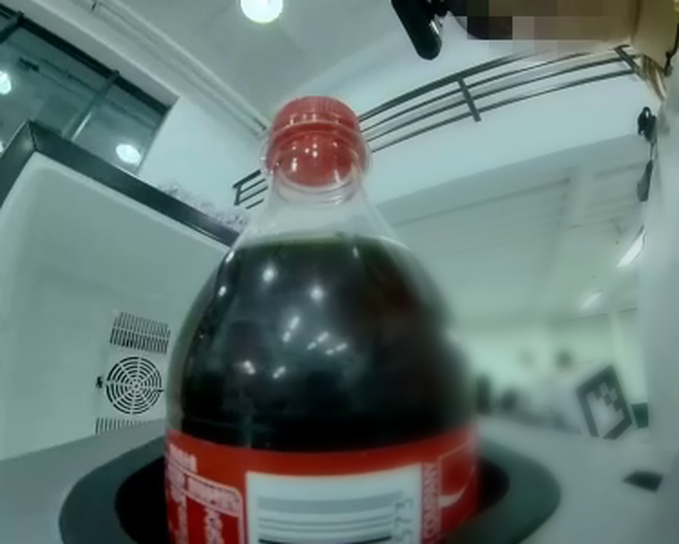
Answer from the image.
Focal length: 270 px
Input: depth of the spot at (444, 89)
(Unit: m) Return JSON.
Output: {"result_m": 2.23}
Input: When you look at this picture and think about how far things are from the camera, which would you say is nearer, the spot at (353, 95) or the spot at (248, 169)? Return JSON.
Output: {"result": "spot at (353, 95)"}
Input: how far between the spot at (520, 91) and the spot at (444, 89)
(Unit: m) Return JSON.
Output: {"result_m": 0.69}
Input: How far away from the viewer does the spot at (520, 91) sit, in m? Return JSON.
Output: {"result_m": 1.81}
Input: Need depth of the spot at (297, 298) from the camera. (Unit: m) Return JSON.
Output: {"result_m": 0.07}
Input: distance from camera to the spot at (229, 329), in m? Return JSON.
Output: {"result_m": 0.07}
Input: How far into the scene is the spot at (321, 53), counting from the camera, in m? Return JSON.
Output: {"result_m": 2.85}
